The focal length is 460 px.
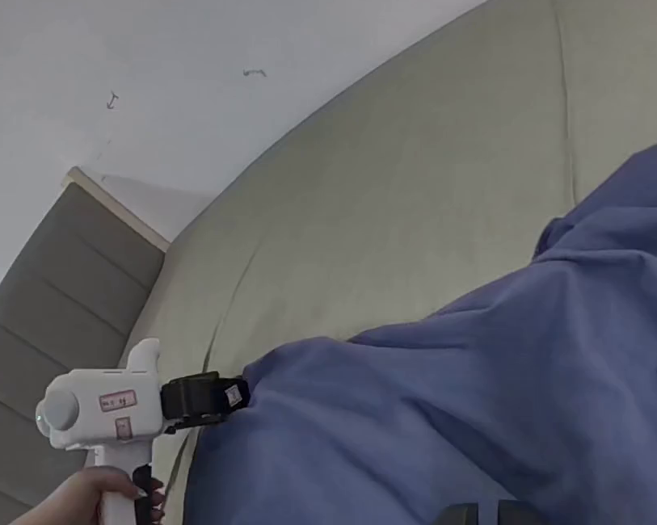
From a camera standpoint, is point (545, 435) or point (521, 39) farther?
point (521, 39)

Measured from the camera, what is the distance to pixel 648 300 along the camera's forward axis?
18.7cm

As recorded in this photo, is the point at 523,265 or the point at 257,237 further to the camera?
the point at 257,237

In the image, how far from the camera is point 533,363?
0.219 meters

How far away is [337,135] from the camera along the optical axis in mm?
802

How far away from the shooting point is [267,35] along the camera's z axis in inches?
37.91

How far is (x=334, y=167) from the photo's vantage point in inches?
27.38

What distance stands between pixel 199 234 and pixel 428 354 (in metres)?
0.939

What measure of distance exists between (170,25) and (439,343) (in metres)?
1.018

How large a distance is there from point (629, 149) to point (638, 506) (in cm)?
26.8

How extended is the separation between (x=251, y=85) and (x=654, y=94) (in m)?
0.908

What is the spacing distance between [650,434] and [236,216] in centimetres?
87.3

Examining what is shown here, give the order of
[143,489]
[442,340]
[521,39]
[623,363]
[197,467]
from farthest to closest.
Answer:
[521,39], [197,467], [143,489], [442,340], [623,363]

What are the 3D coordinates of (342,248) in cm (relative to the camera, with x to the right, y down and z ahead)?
(1.5, -1.6, 51.1)

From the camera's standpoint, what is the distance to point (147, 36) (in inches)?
38.97

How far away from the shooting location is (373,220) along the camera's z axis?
49.7cm

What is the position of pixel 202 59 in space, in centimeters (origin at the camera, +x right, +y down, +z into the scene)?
(-31.8, -46.7, 101.7)

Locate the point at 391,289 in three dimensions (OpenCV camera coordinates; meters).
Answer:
(0.054, 0.023, 0.397)

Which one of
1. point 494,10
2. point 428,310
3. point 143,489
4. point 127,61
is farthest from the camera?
point 127,61

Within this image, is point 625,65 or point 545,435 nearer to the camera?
point 545,435

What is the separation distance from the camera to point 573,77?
0.410 meters

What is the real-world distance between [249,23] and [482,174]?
2.544 ft

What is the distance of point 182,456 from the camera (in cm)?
51.5
